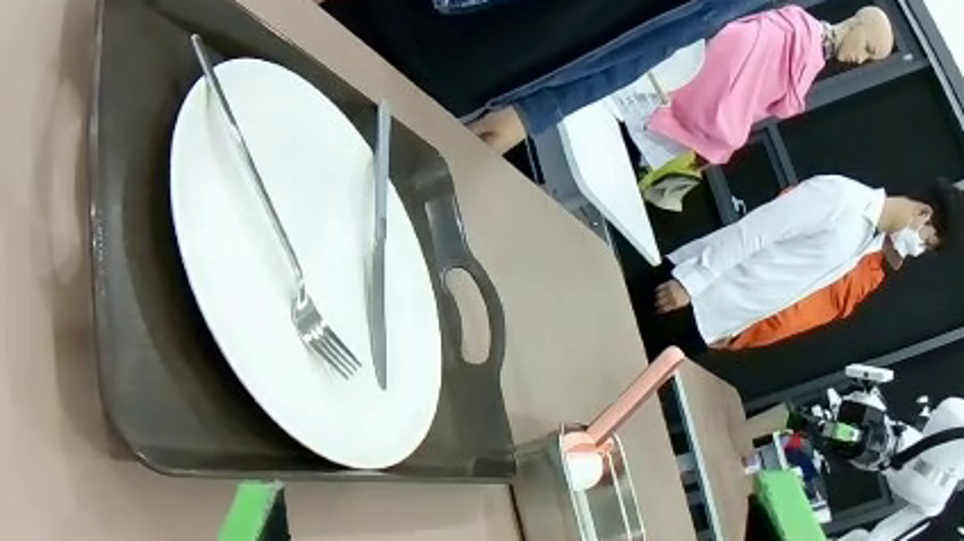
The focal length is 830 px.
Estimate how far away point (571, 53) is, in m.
0.821
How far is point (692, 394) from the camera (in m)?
2.275
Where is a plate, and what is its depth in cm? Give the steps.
Location: (271, 278)
Edge pixels: (224, 63), (385, 466)
Span in the image = sqrt((385 - 224)^2 + (466 - 63)^2) = 434 px
True span ≈ 24.8 cm
Depth = focal length * true span / span in the image = 830 * 24.8 / 434 = 47.4 cm
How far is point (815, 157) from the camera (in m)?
4.552
